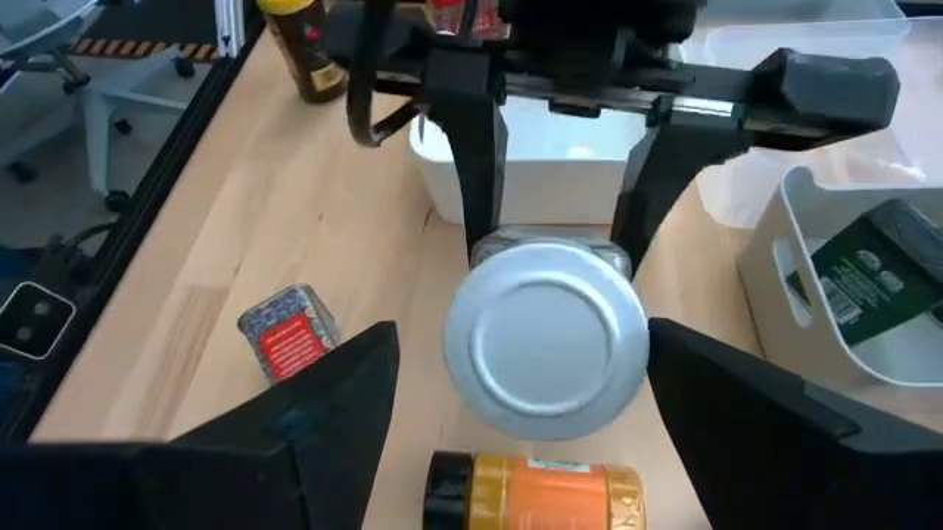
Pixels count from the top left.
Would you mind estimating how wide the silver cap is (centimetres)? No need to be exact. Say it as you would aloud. four centimetres
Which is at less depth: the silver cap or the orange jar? the silver cap
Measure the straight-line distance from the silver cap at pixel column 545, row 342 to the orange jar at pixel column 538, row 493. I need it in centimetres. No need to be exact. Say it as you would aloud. seventeen centimetres
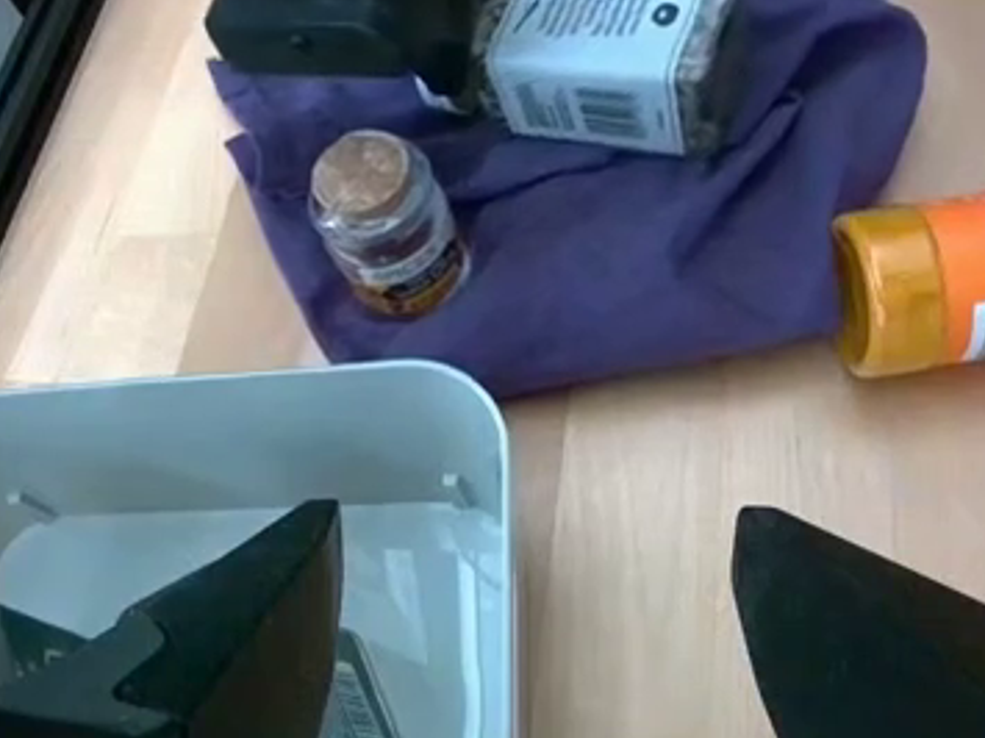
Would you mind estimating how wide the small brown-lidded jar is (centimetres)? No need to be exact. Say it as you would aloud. four centimetres
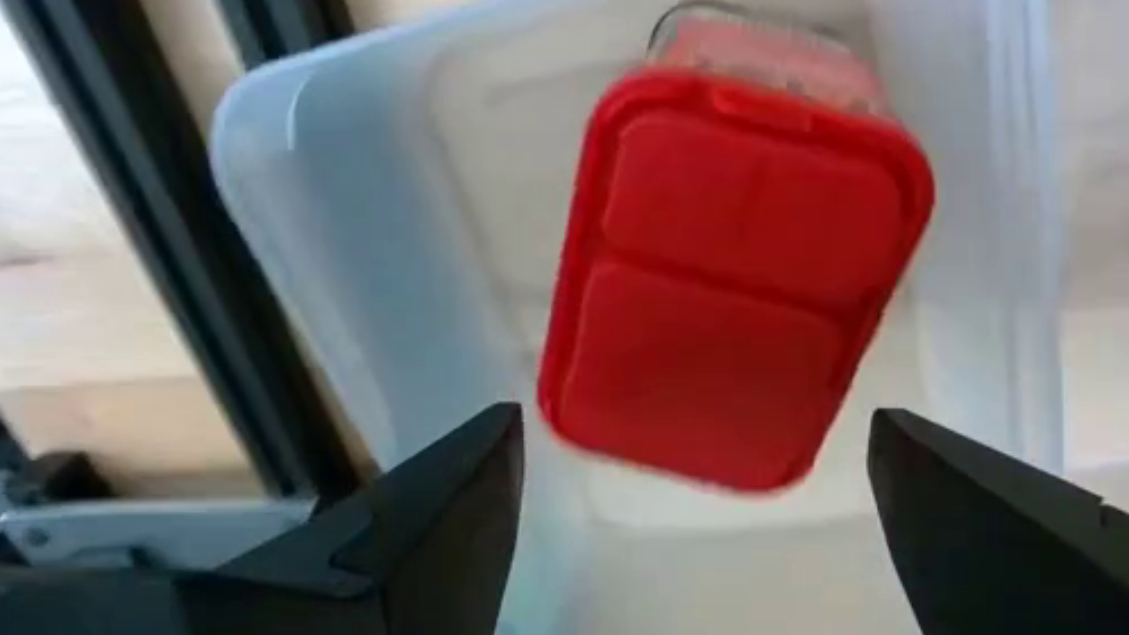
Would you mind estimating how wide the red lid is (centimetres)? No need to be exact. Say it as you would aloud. five centimetres
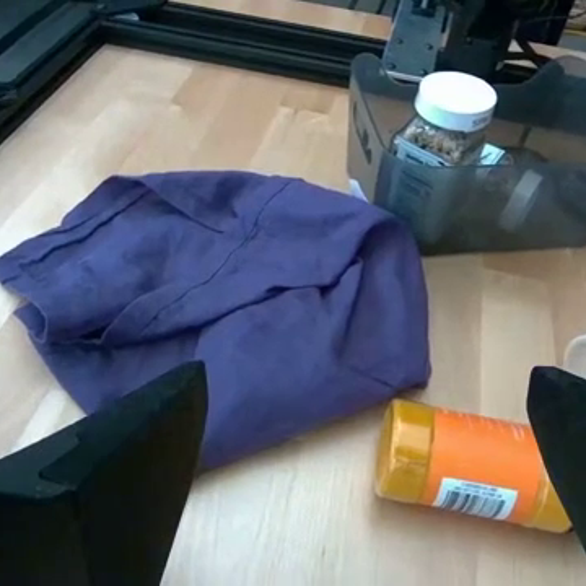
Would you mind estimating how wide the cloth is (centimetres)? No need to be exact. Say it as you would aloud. twenty-three centimetres
